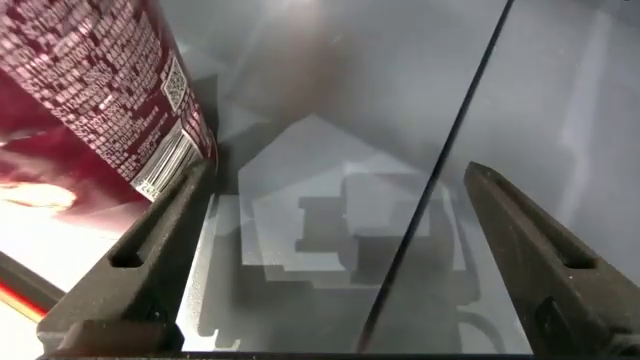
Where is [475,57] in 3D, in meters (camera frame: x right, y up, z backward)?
(0.096, 0.075, -0.199)

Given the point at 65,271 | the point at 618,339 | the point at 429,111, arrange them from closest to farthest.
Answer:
1. the point at 618,339
2. the point at 65,271
3. the point at 429,111

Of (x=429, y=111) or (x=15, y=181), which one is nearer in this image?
(x=15, y=181)

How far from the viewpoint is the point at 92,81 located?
71 millimetres

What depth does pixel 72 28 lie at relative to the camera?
6.2 cm

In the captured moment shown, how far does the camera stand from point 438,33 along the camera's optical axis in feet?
0.669

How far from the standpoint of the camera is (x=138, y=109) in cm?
8.5

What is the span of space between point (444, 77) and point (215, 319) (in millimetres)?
176

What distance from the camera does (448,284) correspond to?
0.482 ft

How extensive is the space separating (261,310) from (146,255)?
0.067 metres

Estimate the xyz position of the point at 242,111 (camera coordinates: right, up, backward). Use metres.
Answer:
(-0.040, 0.036, -0.173)

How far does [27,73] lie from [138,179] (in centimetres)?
4.5

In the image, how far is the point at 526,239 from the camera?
0.085 m

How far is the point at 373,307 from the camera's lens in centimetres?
13.9

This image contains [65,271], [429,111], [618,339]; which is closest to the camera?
[618,339]

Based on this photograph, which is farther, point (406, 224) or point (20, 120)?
point (406, 224)

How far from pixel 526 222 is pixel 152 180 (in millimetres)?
114

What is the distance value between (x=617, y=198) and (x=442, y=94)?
0.108 m

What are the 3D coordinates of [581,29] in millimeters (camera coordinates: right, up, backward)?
(170, 97, -209)

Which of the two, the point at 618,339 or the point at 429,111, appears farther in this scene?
the point at 429,111

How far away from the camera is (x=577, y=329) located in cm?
6.8

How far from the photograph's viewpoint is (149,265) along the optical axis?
75 mm

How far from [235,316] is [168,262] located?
2.34 inches
